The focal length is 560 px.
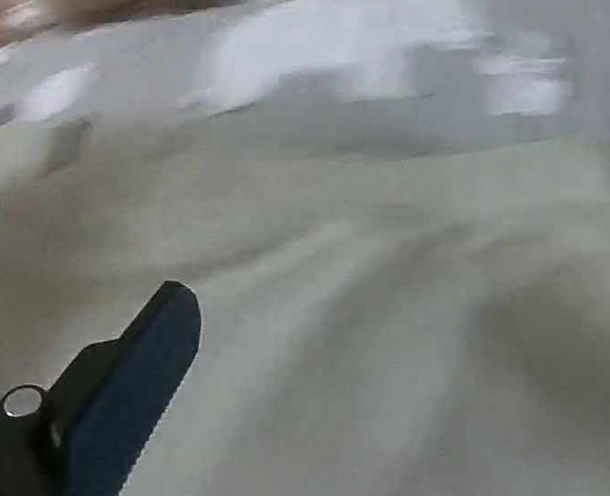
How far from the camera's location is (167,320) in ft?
0.372

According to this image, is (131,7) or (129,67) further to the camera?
(131,7)

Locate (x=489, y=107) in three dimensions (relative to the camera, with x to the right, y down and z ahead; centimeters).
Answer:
(9.1, -6.9, 25.9)

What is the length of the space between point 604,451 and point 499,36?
0.749 feet

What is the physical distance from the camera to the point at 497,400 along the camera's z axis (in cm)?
18.6

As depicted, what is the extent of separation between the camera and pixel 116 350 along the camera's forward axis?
0.320ft

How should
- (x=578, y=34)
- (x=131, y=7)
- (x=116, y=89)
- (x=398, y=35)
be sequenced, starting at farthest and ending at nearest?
(x=131, y=7), (x=116, y=89), (x=398, y=35), (x=578, y=34)

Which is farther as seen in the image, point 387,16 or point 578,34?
point 387,16

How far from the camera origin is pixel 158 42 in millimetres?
387

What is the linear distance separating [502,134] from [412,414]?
13.7cm

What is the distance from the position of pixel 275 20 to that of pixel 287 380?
0.248 metres

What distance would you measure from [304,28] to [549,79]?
0.164 meters

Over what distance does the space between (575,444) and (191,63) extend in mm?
316

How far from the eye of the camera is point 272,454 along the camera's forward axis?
0.203 m

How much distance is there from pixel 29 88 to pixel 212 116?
0.675 feet

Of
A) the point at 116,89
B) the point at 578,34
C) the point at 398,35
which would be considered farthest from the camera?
the point at 116,89

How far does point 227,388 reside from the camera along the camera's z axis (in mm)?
219

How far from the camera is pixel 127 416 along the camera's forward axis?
94 mm

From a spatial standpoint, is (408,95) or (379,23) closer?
(408,95)

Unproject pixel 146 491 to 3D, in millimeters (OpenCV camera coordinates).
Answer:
(-68, 101, 208)

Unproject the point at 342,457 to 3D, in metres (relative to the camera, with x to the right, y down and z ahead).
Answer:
(0.010, 0.077, 0.195)

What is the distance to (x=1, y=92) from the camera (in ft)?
1.401

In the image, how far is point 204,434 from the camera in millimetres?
214
